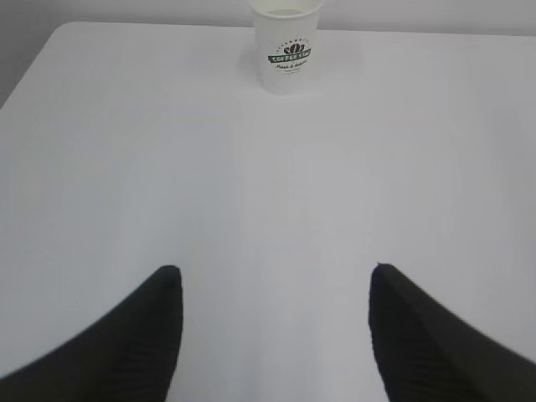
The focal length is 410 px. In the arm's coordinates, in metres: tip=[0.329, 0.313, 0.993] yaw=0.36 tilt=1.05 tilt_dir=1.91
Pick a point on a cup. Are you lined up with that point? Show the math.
Cup: pixel (287, 43)
Going straight down, the gripper lands: below the image
Gap right in the image ~ 0.022 m
Gap up in the image ~ 0.373 m
Image right, in the arm's axes = (cos(yaw), sin(yaw)) = (cos(0.36), sin(0.36)) = (0.936, 0.352)
Image up, in the arm's axes = (-sin(yaw), cos(yaw)) = (-0.352, 0.936)
Move = gap right * image right + gap up * image up = 0.022 * (0.936, 0.352) + 0.373 * (-0.352, 0.936) = (-0.111, 0.357) m
New position = tip + move = (0.329, 0.313) + (-0.111, 0.357) = (0.218, 0.670) m
Length of the move = sqrt((-0.111)**2 + 0.357**2) = 0.374 m
Lined up (within 0.02 m)? 0.374 >= 0.02, so no
